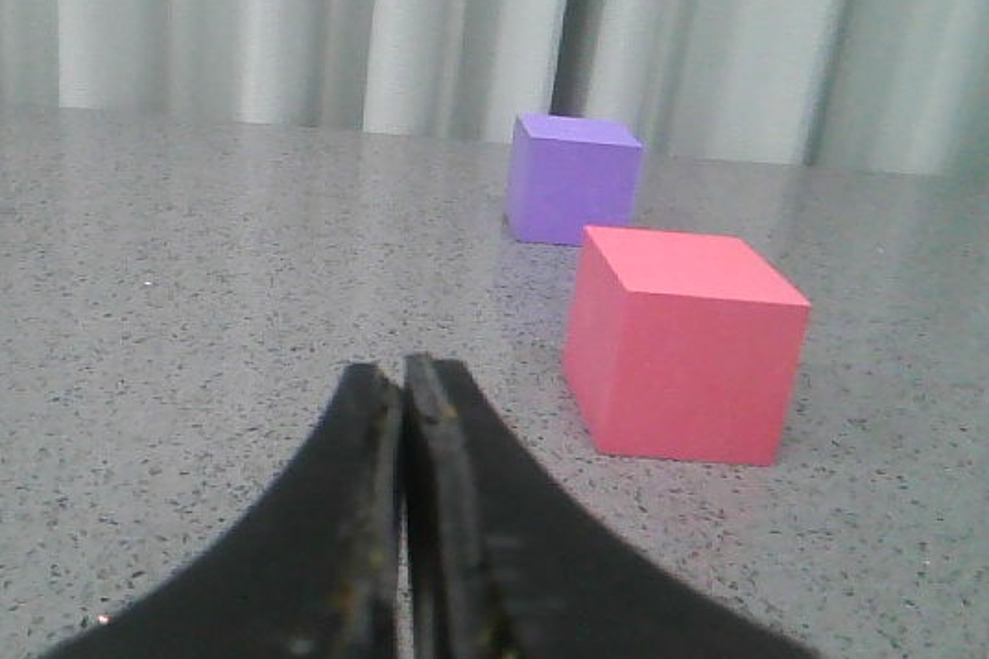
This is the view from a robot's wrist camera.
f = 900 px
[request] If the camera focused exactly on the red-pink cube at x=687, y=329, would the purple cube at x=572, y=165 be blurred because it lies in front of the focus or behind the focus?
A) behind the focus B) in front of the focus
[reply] A) behind the focus
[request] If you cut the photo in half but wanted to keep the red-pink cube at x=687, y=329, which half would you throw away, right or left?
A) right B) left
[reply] B) left
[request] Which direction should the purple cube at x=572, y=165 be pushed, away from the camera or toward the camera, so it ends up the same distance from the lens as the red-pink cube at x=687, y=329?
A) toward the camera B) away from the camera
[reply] A) toward the camera
